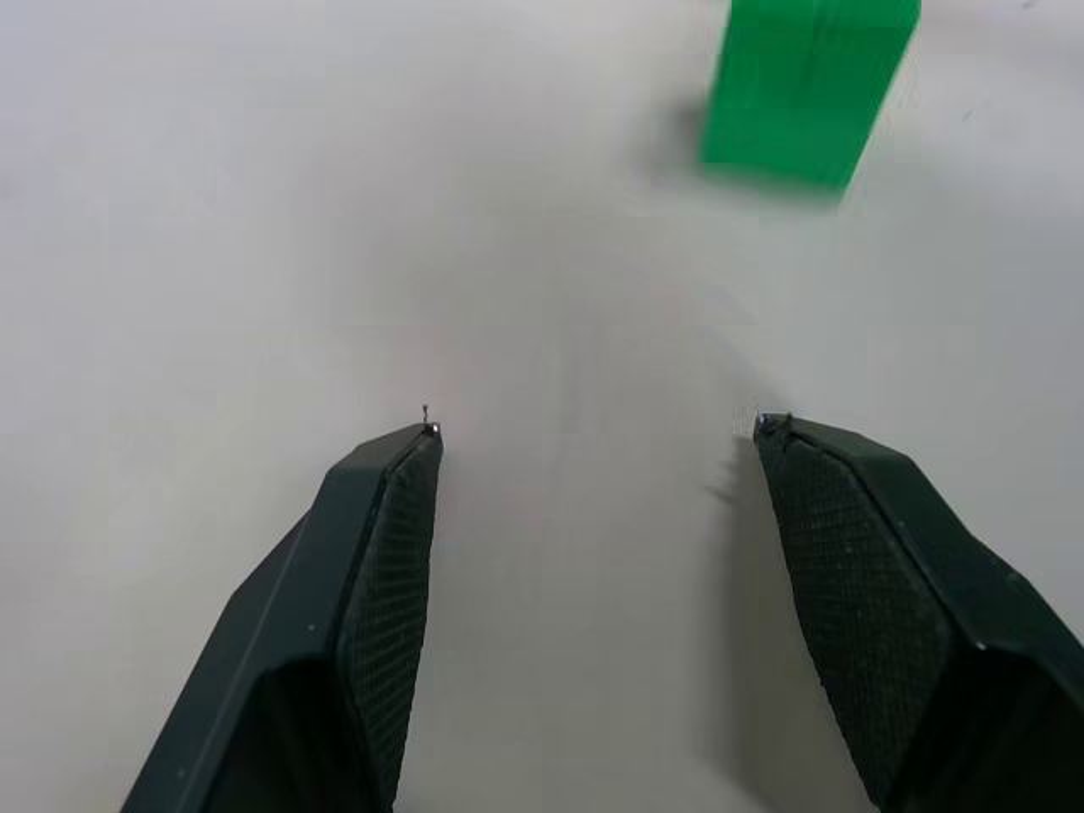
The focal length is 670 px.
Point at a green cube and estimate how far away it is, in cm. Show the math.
Location: (807, 66)
Opposite edges: (721, 65), (884, 95)
Apparent span = sqrt((884 - 721)^2 + (95 - 65)^2) = 166 px
Actual span ≈ 3.1 cm
Distance = focal length * actual span / apparent span = 670 * 3.1 / 166 = 12.5 cm
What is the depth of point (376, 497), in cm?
7.3
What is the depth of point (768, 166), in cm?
14.0
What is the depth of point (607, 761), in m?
0.082
